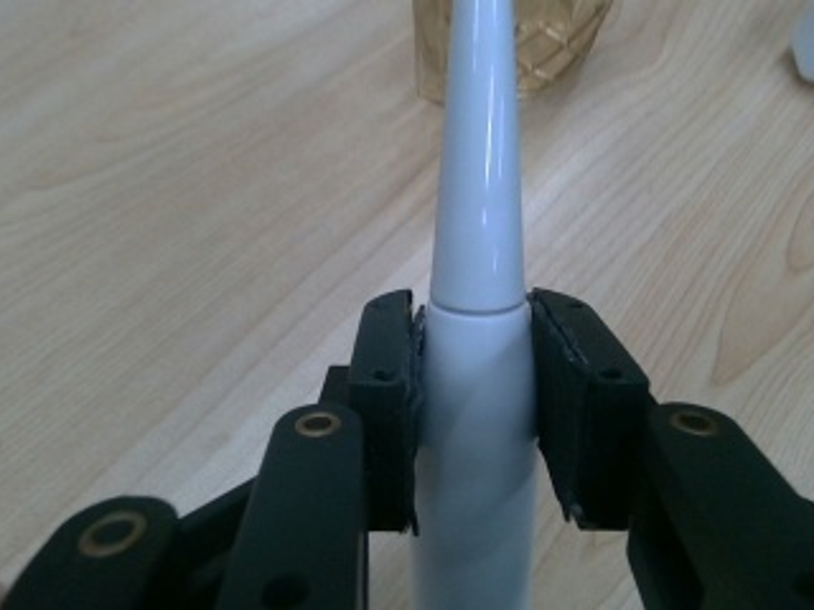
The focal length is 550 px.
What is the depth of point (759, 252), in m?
0.206
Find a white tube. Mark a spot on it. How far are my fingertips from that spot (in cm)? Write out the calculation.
Where the fingertips would meet: at (465, 336), depth ≈ 11.2 cm
White tube: at (476, 435), depth ≈ 9.1 cm
Forward = object depth - fingertip depth = 9.1 - 11.2 = -2.1 cm
Right of the fingertips ≈ 0.0 cm
Down from the fingertips ≈ 1.5 cm
Distance = √(forward² + right² + down²) = √((-2.1)² + 0.0² + 1.5²) = 2.6 cm
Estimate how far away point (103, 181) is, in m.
0.210
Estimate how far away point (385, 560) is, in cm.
17.1
